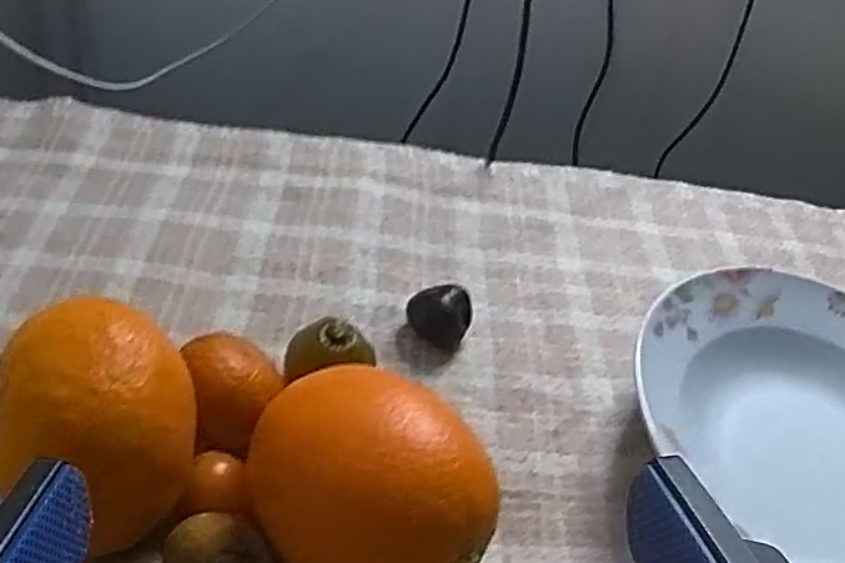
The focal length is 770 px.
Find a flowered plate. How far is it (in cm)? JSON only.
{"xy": [834, 438], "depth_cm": 27.0}
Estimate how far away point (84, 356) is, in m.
0.19
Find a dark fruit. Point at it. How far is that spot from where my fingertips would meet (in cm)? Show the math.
Where the fingertips would meet: at (358, 457), depth ≈ 13.1 cm
Dark fruit: at (327, 342), depth ≈ 26.0 cm
Forward = object depth − fingertip depth = 26.0 − 13.1 = 12.9 cm
Right of the fingertips ≈ -1.1 cm
Down from the fingertips ≈ -0.6 cm
Straight-line distance = √(forward² + right² + down²) = √(12.9² + (-1.1)² + (-0.6)²) = 13.0 cm
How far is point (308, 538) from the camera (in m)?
0.19
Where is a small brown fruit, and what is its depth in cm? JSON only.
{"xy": [217, 562], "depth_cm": 19.2}
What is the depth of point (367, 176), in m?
0.38
